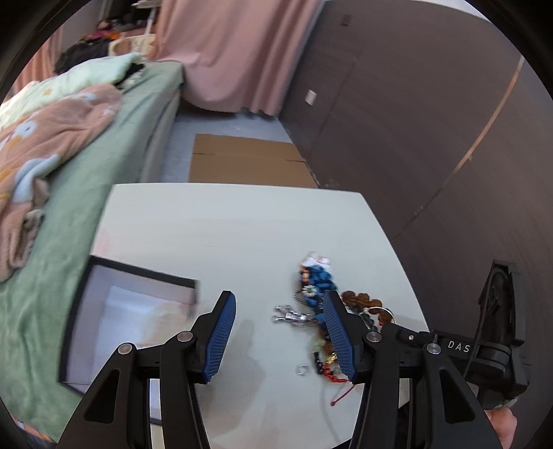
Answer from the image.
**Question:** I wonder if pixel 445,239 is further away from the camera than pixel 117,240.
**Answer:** Yes

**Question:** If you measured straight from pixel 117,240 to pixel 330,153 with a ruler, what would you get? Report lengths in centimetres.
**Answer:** 103.0cm

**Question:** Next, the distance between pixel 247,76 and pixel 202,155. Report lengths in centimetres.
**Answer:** 67.8cm

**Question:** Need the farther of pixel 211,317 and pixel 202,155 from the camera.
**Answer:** Pixel 202,155

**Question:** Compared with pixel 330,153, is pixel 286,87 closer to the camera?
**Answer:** No

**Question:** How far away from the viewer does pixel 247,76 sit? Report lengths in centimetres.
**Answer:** 110.2cm

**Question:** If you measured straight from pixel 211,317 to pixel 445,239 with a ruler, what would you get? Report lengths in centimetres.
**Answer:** 66.6cm

